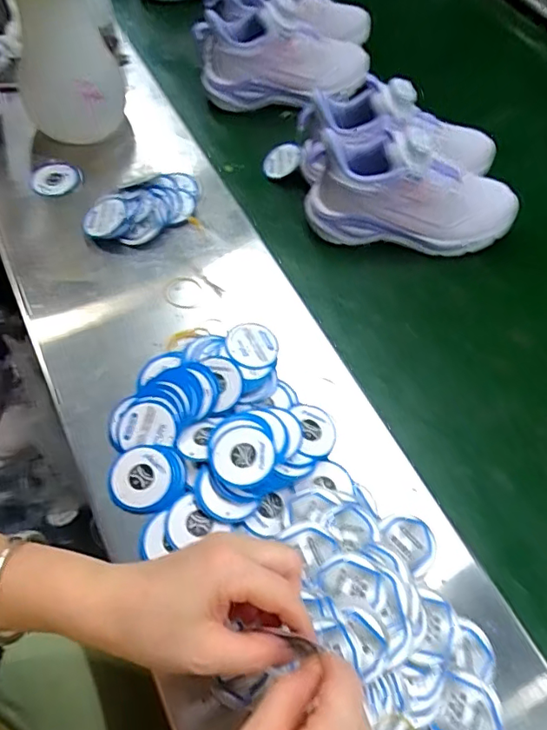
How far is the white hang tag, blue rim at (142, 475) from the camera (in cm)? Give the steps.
Edge pixels: (108, 479), (185, 479)
Real size across the view: about 5.9 cm
Apparent size = 185 - 108 = 77 px
Focal length: about 530 px
Distance from the camera = focal length * real size / apparent size = 530 * 5.9 / 77 = 40.6 cm
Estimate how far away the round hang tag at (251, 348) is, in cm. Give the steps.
Edge pixels: (225, 346), (278, 346)
Real size across the view: about 4.6 cm
Apparent size = 278 - 225 = 53 px
Distance from the camera = focal length * real size / apparent size = 530 * 4.6 / 53 = 46.0 cm
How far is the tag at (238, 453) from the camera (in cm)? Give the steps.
Edge pixels: (209, 457), (275, 457)
Real size across the view: about 5.0 cm
Apparent size = 275 - 209 = 66 px
Distance from the camera = focal length * real size / apparent size = 530 * 5.0 / 66 = 40.2 cm
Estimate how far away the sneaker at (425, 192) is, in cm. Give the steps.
Edge pixels: (310, 184), (518, 208)
Real size across the view: about 21.3 cm
Apparent size = sqrt((518 - 310)^2 + (208 - 184)^2) = 209 px
Distance from the camera = focal length * real size / apparent size = 530 * 21.3 / 209 = 54.0 cm
